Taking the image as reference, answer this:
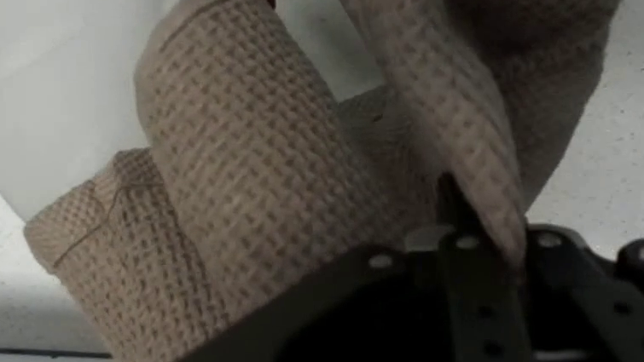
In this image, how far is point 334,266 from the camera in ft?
0.385

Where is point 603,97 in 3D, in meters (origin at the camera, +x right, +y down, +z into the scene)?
(0.148, -0.044, 0.318)

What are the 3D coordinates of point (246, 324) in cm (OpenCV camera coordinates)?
(-1.2, 2.3, 10.3)

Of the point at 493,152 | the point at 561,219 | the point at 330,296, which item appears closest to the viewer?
the point at 330,296

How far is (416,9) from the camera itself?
13.8 centimetres

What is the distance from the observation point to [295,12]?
0.894 ft

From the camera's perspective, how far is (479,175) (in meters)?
0.132

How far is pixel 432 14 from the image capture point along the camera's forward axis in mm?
138

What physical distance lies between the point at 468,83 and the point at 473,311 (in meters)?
0.057

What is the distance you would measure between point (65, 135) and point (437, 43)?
161mm

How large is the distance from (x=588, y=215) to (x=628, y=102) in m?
0.089

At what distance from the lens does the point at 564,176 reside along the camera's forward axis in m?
0.358

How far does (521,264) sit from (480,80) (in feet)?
0.135

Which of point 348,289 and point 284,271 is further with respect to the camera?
point 284,271

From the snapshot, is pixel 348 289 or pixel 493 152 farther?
pixel 493 152

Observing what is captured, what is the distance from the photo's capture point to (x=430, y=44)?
13.7cm

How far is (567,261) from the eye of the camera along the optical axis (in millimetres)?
118
